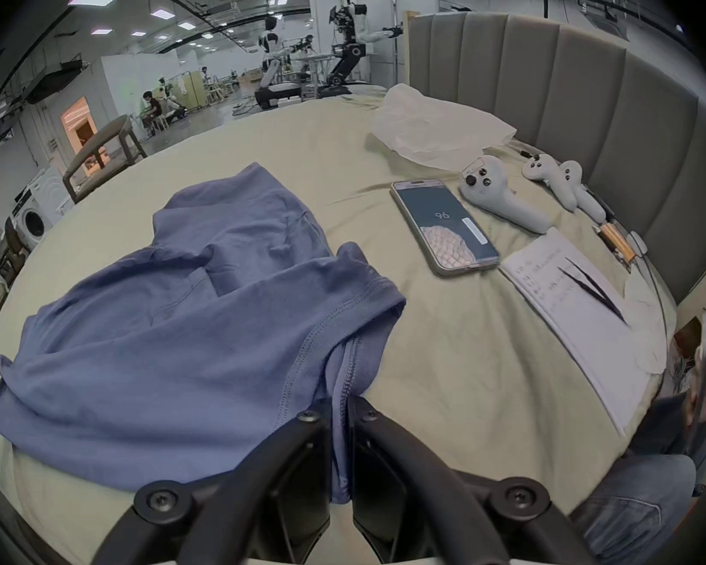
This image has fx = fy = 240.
How far does the camera sit from pixel 506,366? Tell me briefly.
It's 15.1 centimeters away.

How far does the camera sit from pixel 308,395? Tell me briefly.
It's 12.8 centimeters away.

How far does the camera sit from pixel 199,448? Tell me briefly.
It's 11.2 centimeters away.

How far does the camera sit from pixel 133,372? Tell me briefly.
It's 13.1 centimeters away.

How far does the camera sit from pixel 376,186? Tell me briefly.
It's 30.0 centimeters away.

How far does the camera sit from pixel 311,199? Tell me briefly.
It's 28.6 centimeters away.

Could you work out the distance between pixel 308,395 and pixel 506,366? Tell me briefly.
Just about 14.1 centimeters.

What distance separates pixel 133,372 from pixel 311,199? Tell me briefly.
It's about 26.2 centimeters.

